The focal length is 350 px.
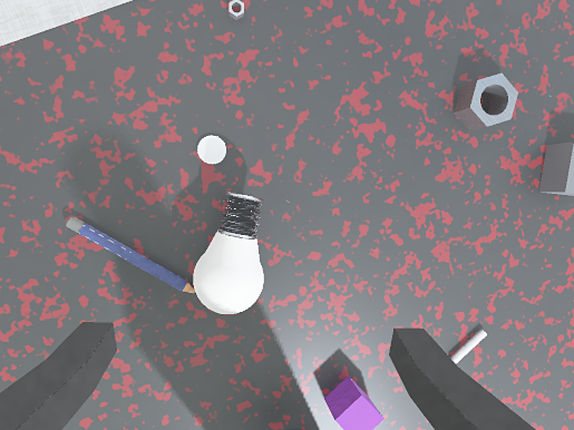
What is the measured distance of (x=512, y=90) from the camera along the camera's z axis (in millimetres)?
256

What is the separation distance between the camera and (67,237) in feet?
0.728

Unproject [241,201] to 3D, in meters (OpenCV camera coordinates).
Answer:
(-0.029, -0.008, 0.213)

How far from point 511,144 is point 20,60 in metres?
0.345

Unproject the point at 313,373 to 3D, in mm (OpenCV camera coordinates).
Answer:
(20, 120, 262)

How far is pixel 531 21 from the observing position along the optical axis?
10.77 inches

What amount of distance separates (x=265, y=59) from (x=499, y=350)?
0.943 feet

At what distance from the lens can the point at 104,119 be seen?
0.727ft

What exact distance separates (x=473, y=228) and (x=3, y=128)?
0.335 meters

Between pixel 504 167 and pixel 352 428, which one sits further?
pixel 504 167

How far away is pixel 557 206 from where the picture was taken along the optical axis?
0.290 metres

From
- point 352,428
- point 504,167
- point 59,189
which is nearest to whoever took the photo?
point 59,189

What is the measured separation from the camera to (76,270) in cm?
22.4

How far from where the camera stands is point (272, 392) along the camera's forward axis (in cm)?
25.7

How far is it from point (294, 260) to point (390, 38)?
6.69 inches

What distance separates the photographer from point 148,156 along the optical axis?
228mm

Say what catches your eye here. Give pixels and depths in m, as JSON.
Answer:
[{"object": "nut", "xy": [240, 6], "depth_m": 0.230}, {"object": "pen", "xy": [128, 254], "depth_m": 0.223}, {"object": "cube", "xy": [353, 409], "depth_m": 0.242}, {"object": "bulb", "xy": [232, 260], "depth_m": 0.204}, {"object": "coin", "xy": [212, 149], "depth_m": 0.234}]

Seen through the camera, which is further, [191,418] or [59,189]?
[191,418]
